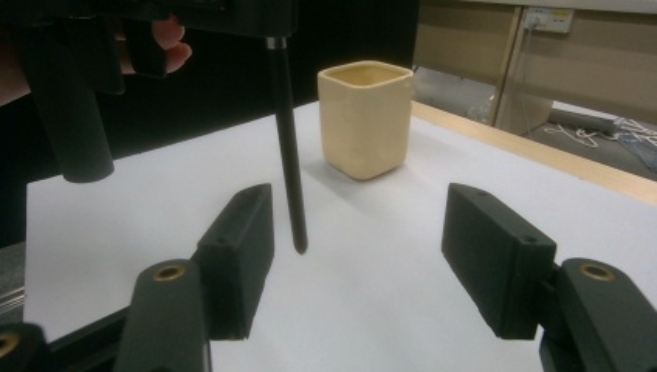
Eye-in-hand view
The way the cup must go, vertically in the frame, to land at the wall socket is up.
The horizontal direction the cup must move in the image to reach the wall socket is right.
the depth move for the wall socket to reach the cup, relative to the camera, is closer
